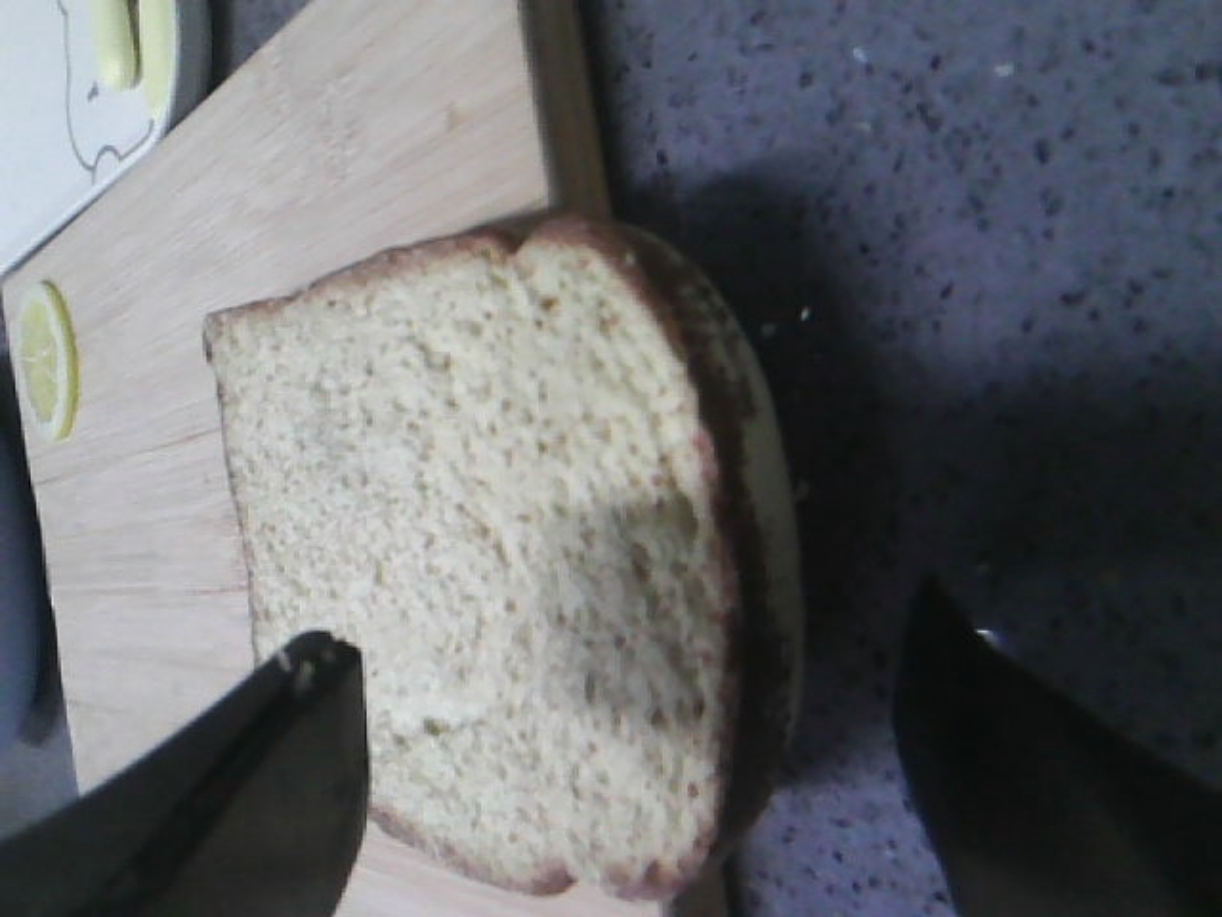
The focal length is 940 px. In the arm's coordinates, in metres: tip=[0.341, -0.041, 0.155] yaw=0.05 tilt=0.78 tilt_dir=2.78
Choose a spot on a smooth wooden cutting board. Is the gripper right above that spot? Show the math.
Smooth wooden cutting board: at (388, 123)
Going straight down, the gripper lands at: (708, 662)
Offset right in the picture ≈ -0.095 m
Offset up in the picture ≈ 0.093 m
Picture right, in the arm's axes = (cos(yaw), sin(yaw)) = (cos(0.05), sin(0.05)) = (0.999, 0.050)
Picture up, in the arm's axes = (-sin(yaw), cos(yaw)) = (-0.050, 0.999)
Move = offset right × picture right + offset up × picture up = -0.095 × (0.999, 0.050) + 0.093 × (-0.050, 0.999) = (-0.100, 0.088) m
New position = tip + move = (0.341, -0.041) + (-0.100, 0.088) = (0.241, 0.047) m
Length of the move = √((-0.100)² + 0.088²) = 0.133 m
Lined up (within 0.02 m)? 0.133 ≥ 0.02, so no
